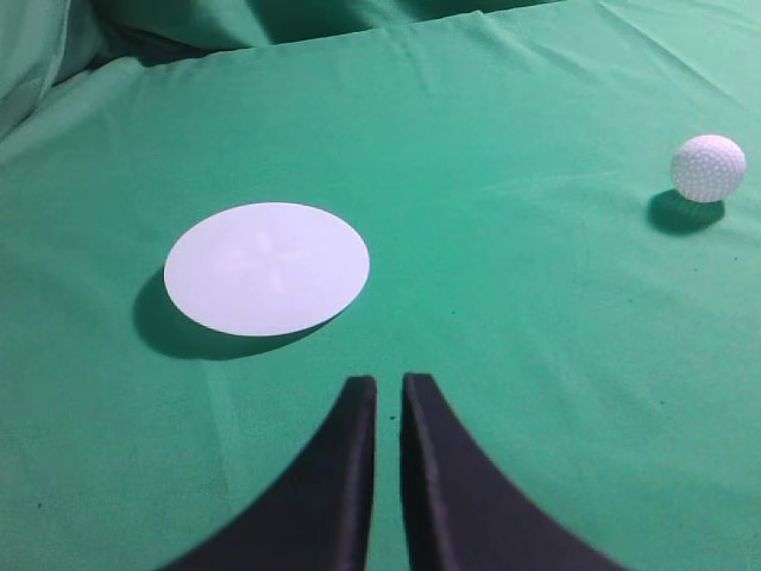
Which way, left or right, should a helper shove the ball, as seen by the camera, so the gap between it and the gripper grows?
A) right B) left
A
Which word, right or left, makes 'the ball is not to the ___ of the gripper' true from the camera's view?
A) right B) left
B
